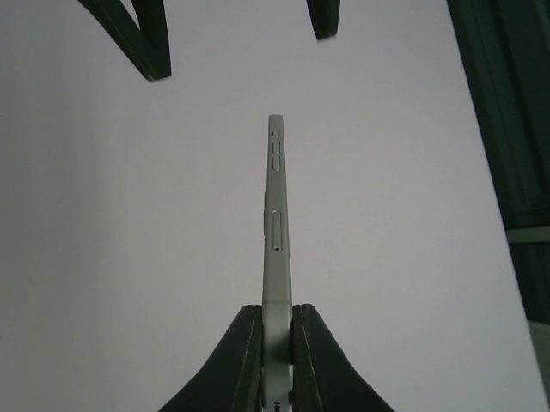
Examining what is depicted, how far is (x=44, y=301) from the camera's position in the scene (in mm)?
509

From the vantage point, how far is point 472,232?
1.929 feet

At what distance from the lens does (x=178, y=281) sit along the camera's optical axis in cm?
53.4

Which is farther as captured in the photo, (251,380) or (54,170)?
(54,170)

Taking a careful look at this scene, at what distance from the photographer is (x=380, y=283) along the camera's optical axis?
55.6 centimetres

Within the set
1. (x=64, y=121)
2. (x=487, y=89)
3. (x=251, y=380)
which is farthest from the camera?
(x=487, y=89)

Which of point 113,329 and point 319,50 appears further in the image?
point 319,50

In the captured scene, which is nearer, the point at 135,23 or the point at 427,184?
the point at 135,23

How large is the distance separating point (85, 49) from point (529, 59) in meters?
2.159

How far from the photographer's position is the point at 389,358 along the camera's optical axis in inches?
21.28

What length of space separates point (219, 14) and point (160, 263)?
1.480 feet

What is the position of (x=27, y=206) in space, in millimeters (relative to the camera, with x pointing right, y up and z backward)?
(-391, -3, -526)

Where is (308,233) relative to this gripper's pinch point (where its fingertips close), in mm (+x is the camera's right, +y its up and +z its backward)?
(54, -16, -462)

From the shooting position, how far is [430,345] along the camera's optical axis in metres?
0.551

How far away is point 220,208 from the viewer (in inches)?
21.90

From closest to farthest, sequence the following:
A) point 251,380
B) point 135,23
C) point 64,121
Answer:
point 251,380 → point 135,23 → point 64,121

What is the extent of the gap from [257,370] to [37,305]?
0.579 meters

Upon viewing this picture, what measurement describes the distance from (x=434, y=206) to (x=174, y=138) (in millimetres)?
462

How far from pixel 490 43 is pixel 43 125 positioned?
229.7 centimetres

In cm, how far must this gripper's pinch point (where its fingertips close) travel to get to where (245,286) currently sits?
46.1

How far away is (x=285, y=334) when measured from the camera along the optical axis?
8.2 cm

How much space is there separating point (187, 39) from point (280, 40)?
0.165 metres

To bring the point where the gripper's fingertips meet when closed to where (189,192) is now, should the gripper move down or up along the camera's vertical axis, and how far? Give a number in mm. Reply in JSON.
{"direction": "up", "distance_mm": 52}

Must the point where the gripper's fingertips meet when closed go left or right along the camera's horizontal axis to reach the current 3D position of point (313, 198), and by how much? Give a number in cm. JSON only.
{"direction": "right", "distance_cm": 6.3}

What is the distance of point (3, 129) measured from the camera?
0.538 meters

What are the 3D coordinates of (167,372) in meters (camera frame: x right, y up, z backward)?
(-0.166, -0.259, -0.514)

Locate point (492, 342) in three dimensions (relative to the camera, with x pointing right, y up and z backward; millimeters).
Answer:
(370, -236, -566)
